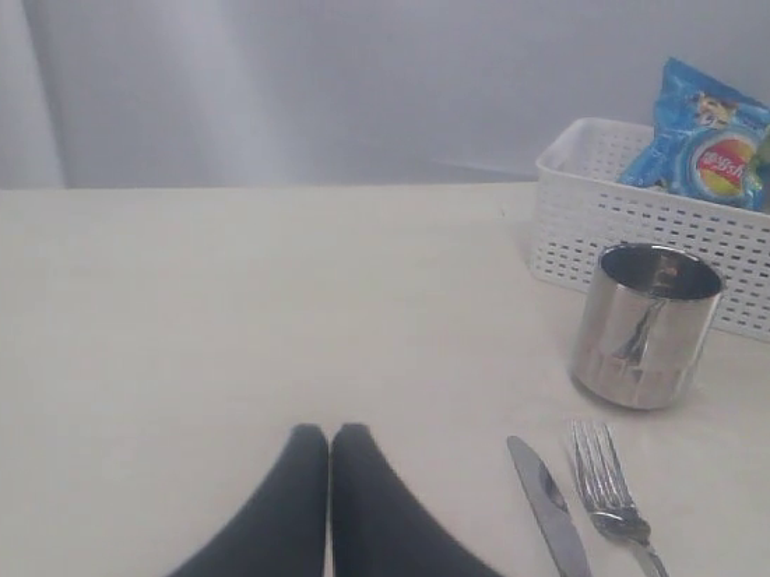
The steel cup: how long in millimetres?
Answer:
98
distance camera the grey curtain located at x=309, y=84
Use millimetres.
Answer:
837
